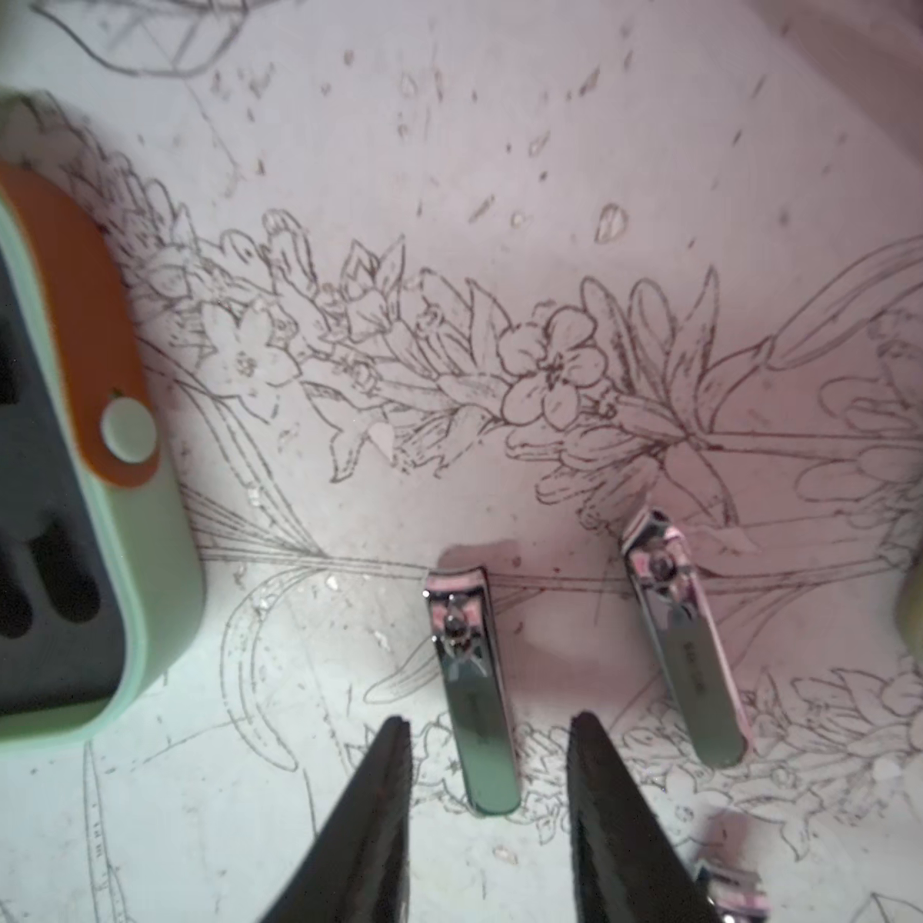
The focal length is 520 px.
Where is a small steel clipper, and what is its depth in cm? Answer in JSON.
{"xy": [657, 555], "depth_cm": 9.5}
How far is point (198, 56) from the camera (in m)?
0.10
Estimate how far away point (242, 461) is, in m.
0.11
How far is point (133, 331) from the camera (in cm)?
10.3
